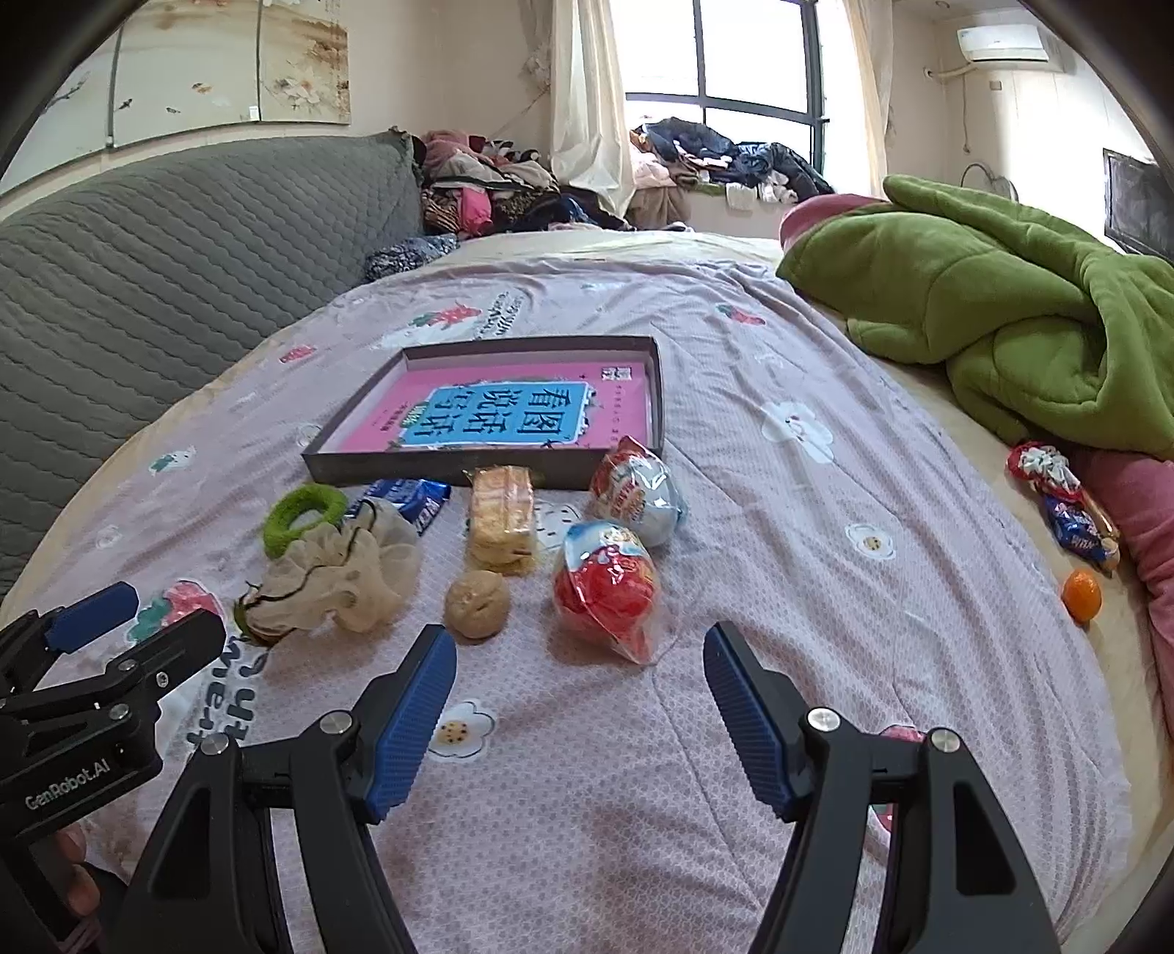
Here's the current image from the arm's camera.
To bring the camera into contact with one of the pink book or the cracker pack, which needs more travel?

the pink book

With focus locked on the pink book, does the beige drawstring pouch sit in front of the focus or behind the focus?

in front of the focus

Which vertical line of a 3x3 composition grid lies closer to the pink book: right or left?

left

